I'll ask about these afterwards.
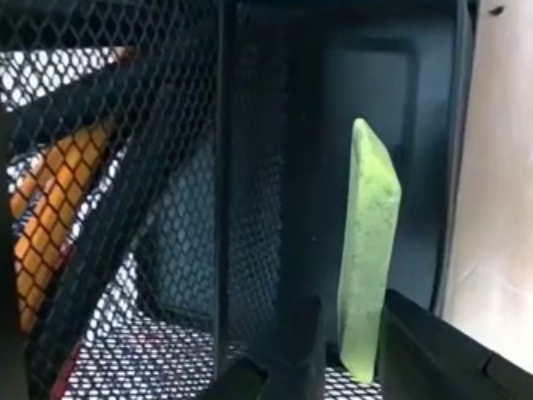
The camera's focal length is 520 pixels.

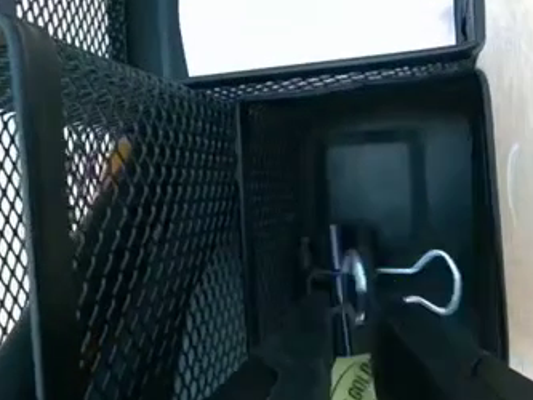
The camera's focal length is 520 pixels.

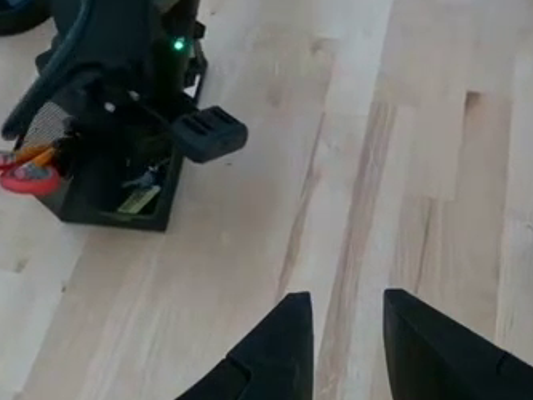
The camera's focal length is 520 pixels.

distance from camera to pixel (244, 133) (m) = 0.398
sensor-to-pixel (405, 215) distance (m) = 0.476
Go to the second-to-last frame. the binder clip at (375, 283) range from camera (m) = 0.137
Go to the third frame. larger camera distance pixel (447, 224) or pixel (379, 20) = pixel (379, 20)
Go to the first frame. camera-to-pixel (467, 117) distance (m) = 0.130
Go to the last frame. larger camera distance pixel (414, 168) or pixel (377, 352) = pixel (414, 168)
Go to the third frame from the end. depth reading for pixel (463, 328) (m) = 0.141
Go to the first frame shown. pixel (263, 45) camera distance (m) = 0.146
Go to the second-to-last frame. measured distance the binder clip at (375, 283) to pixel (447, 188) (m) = 0.032
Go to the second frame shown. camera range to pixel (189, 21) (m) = 0.158
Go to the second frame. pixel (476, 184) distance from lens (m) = 0.131
